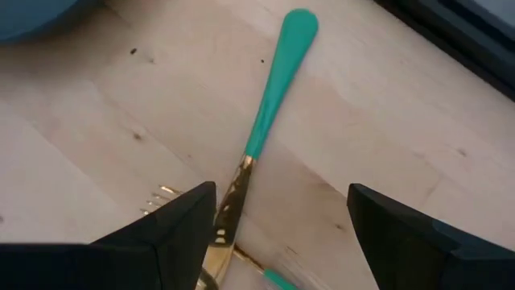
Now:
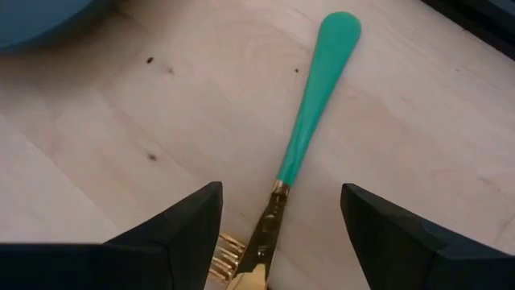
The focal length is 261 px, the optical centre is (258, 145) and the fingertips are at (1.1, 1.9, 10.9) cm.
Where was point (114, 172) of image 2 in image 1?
[105, 151]
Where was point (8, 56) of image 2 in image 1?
[9, 47]
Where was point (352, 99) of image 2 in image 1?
[309, 85]
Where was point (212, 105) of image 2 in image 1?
[188, 92]
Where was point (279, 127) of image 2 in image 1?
[246, 109]
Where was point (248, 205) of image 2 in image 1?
[219, 175]
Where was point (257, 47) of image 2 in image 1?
[228, 40]
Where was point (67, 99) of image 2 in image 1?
[60, 86]
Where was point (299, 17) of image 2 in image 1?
[265, 13]
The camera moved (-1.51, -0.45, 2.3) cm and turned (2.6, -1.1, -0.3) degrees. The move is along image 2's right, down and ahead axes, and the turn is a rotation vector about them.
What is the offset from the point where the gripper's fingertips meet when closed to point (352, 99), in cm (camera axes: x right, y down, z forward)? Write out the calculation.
In image 1: (309, 85)
Lens distortion: small
Without the rotation = (309, 85) rotated by (-2.6, 1.1, 0.3) degrees = (314, 97)
Shift in x = 314 - 352 = -38 px
Pixels from centre = 314 - 258 = 56 px
Depth = (focal length * move right - pixels from centre * move ahead) / shift = (261 * (-1.51) - 56 * 2.3) / (-38) = (-394.11 - 128.8) / (-38) = -522.91 / (-38) = 13.8 cm
Right of the camera = (x - centre x) * depth / focal length = (352 - 258) * 13.8 / 261 = 5.0 cm
Down from the camera = (y - centre y) * depth / focal length = (99 - 145) * 13.8 / 261 = -2.4 cm
From the fingertips = (right, down, depth) - fingertips = (5.0, -2.4, 13.8) - (1.1, 1.9, 10.9) = (3.9, -4.3, 2.9) cm
Is that point where the fingertips would close? no
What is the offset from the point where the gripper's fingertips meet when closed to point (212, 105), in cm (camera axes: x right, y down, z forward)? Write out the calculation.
In image 1: (188, 92)
Lens distortion: small
Without the rotation = (188, 92) rotated by (-2.6, 1.1, 0.3) degrees = (194, 104)
Shift in x = 194 - 212 = -18 px
Pixels from centre = 194 - 258 = -64 px
Depth = (focal length * move right - pixels from centre * move ahead) / shift = (261 * (-1.51) - (-64) * 2.3) / (-18) = (-394.11 - (-147.2)) / (-18) = -246.91 / (-18) = 13.7 cm
Right of the camera = (x - centre x) * depth / focal length = (212 - 258) * 13.7 / 261 = -2.4 cm
Down from the camera = (y - centre y) * depth / focal length = (105 - 145) * 13.7 / 261 = -2.1 cm
From the fingertips = (right, down, depth) - fingertips = (-2.4, -2.1, 13.7) - (1.1, 1.9, 10.9) = (-3.5, -4.0, 2.8) cm
Is that point where the fingertips would close? no
